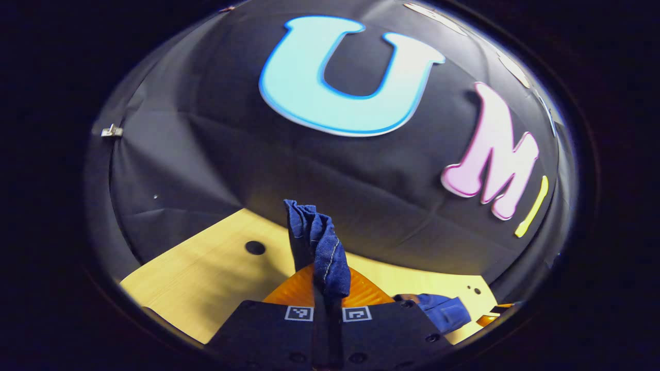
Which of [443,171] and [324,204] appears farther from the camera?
[324,204]

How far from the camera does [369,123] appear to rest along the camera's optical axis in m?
0.241

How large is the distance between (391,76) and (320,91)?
0.401 feet

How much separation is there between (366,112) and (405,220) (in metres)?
0.261

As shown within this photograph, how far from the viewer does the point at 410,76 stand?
181 mm

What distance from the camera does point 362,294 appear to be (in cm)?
7.9

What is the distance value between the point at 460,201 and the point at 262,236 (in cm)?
49.8

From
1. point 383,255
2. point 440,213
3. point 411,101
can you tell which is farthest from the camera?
point 383,255

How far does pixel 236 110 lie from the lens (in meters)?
0.275

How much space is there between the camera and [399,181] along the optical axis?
28.5 centimetres

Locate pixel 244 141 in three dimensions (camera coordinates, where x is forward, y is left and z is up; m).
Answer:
(0.315, 0.186, 0.117)

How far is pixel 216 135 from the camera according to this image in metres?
0.321

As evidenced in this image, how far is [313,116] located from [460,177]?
0.304 meters

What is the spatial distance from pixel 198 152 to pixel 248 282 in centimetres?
39.9

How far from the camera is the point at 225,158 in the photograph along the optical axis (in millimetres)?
354

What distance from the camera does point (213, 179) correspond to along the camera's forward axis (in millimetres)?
390

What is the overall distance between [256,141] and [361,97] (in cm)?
22.8

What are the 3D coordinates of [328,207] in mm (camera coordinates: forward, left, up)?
(360, 2, -46)

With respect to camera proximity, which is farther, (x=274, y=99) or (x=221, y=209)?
(x=221, y=209)

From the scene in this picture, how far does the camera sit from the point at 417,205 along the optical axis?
0.303m

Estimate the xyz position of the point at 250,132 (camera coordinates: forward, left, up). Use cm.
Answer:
(29.9, 16.6, 13.5)

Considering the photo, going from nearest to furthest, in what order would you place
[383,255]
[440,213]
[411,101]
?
[411,101] < [440,213] < [383,255]

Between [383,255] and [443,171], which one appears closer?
[443,171]
